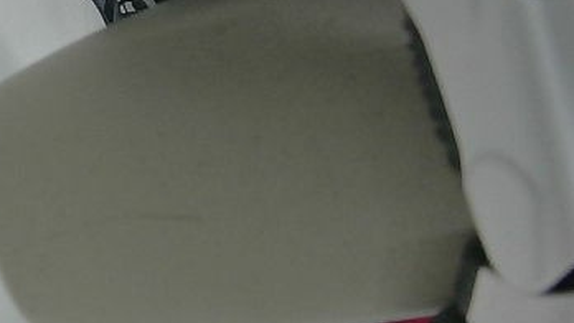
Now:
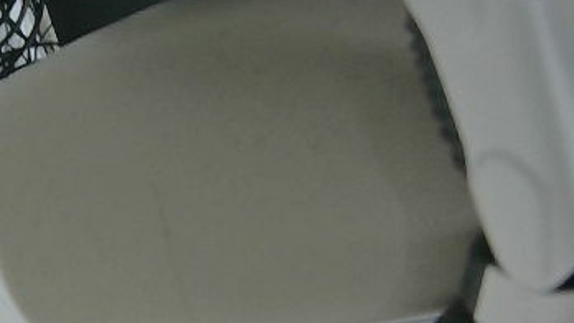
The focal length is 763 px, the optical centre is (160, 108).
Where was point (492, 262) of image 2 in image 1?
on the gripper
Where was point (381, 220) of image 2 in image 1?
moved
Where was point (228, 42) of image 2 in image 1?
moved
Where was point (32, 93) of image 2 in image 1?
moved
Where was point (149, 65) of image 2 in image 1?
moved
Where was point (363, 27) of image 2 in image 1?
moved
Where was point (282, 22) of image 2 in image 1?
moved
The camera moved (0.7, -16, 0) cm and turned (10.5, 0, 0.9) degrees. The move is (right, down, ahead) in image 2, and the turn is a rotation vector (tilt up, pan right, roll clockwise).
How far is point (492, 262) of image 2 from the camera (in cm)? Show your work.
In image 1: it moves with the camera, so can't triangulate
Depth ≈ 8.8 cm
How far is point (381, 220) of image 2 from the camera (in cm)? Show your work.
In image 1: it moved, so can't triangulate
Depth ≈ 10.3 cm
